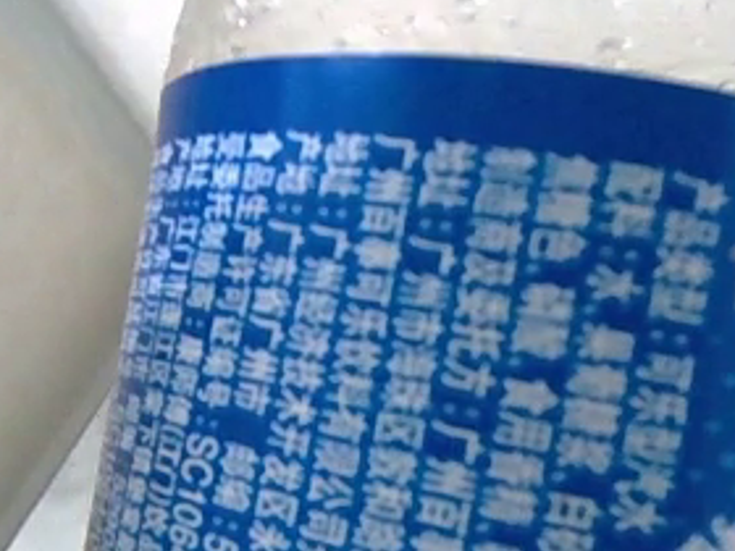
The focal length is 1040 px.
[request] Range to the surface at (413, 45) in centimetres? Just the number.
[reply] 6
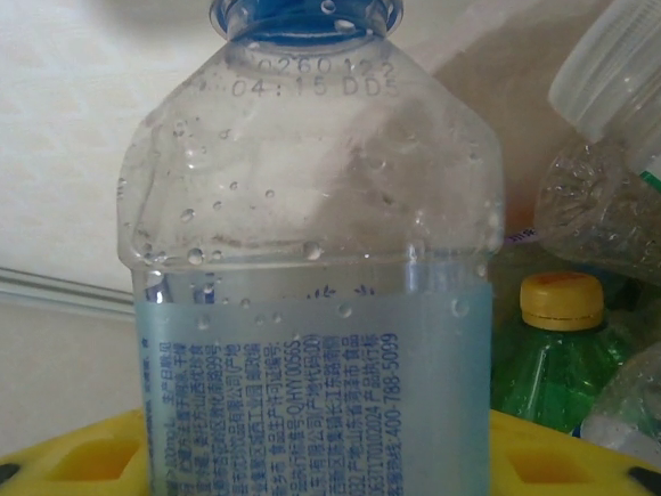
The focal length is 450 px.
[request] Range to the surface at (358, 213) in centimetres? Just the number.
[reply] 6
